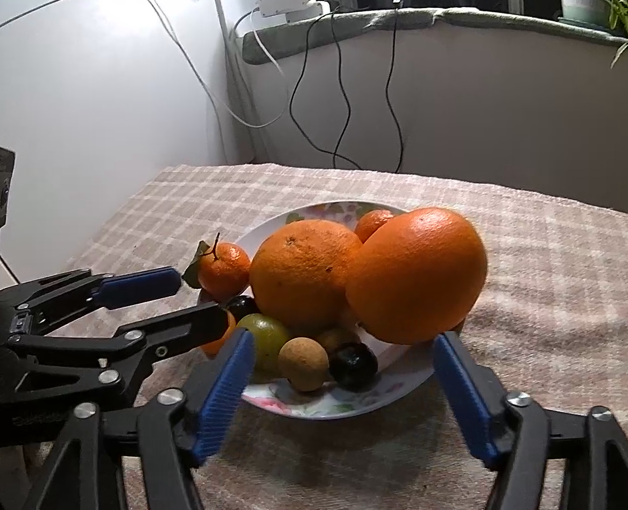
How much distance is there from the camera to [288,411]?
140 mm

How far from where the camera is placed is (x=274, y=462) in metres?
0.146

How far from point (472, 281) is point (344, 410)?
0.085 m

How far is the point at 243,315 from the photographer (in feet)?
0.626

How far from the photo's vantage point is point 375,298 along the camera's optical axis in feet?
0.462

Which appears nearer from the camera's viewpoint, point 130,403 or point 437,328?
point 130,403

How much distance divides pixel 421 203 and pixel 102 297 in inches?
11.14

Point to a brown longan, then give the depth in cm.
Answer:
[303,363], 15.1 cm

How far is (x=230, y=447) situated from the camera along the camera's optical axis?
0.157m

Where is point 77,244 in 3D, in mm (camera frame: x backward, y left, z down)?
(-415, 395, -17)

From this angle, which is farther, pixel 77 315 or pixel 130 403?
pixel 77 315

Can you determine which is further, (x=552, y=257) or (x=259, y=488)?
(x=552, y=257)

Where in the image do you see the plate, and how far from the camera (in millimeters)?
(339, 406), 140 millimeters

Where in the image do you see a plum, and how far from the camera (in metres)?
[352, 364], 0.149 metres

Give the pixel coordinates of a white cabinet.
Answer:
(56, 108)

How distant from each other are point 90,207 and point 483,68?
0.711 meters

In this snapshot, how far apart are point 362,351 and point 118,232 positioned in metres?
0.395

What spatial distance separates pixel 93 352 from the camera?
0.308 feet

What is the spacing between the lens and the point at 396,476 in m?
0.128

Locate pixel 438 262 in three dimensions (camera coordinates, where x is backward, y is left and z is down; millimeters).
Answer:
(-130, -54, 3)

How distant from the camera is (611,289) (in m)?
0.167
